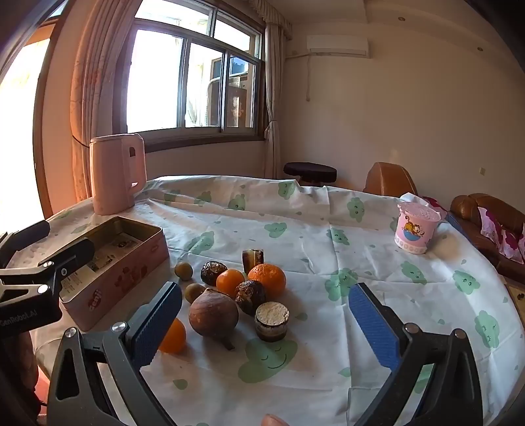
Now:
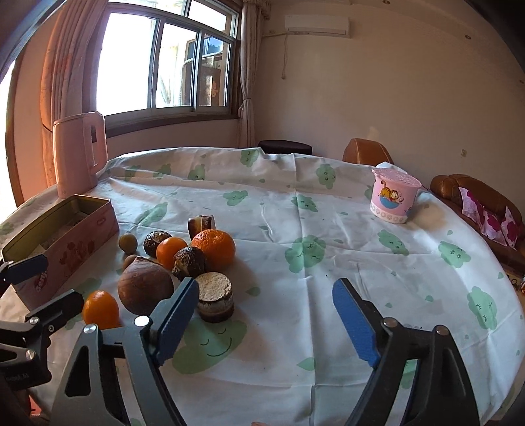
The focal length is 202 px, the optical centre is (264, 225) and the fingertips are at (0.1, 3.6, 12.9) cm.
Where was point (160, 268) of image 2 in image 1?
[229, 299]
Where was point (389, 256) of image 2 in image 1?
[410, 285]
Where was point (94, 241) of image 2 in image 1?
[147, 266]
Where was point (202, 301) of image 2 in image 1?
[266, 325]
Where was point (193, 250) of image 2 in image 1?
[256, 283]
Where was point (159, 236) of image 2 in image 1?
[216, 267]
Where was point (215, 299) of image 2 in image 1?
[278, 323]
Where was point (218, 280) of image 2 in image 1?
[277, 308]
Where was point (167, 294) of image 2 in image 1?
[235, 320]
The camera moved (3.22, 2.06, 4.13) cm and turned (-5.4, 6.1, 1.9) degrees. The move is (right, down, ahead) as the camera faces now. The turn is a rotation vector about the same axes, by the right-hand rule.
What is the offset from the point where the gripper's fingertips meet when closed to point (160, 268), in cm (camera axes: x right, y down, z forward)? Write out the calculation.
Match in image 1: (229, 299)
Lens distortion: too large to triangulate
Depth ~ 14.4 cm
Right of the camera ~ -8.4 cm
Down from the camera ~ 3.5 cm
Offset = (right, down, depth) - fingertips = (-8.4, 3.5, 14.4) - (0.1, 3.6, 12.9) = (-8.5, -0.1, 1.5) cm
Would the fingertips close on that exact spot? no
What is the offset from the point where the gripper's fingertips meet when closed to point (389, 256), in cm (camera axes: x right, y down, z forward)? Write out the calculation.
Match in image 1: (410, 285)
Lens distortion: too large to triangulate
Depth ~ 23.6 cm
Right of the camera ~ 17.1 cm
Down from the camera ~ 4.2 cm
Offset = (right, down, depth) - fingertips = (17.1, 4.2, 23.6) - (0.1, 3.6, 12.9) = (17.0, 0.6, 10.7) cm
Would the fingertips close on that exact spot? no
